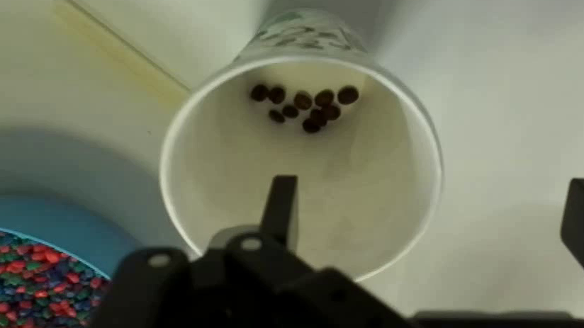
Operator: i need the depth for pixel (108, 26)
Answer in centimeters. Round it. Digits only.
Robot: 25
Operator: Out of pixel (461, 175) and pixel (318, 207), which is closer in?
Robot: pixel (318, 207)
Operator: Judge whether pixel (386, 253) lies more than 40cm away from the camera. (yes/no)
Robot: no
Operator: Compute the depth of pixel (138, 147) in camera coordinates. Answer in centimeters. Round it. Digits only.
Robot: 28
